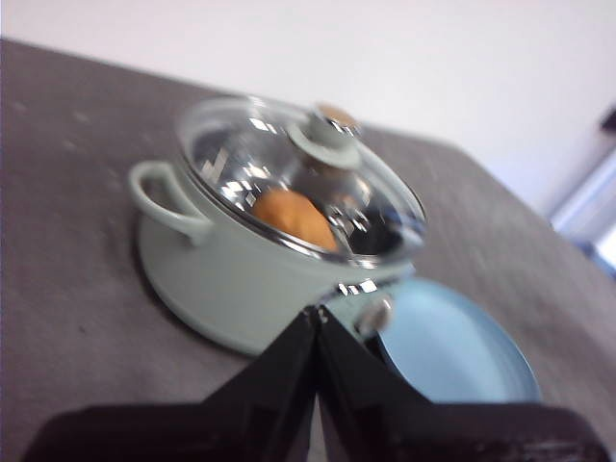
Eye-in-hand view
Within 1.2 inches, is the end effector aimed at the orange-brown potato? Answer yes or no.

No.

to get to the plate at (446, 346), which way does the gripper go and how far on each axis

Right by 6 inches, then down by 9 inches, then forward by 12 inches.

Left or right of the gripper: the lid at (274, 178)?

Left.

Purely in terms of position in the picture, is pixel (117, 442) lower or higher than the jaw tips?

Lower.

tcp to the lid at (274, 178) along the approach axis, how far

13 inches.

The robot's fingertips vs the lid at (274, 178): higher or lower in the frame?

Lower.

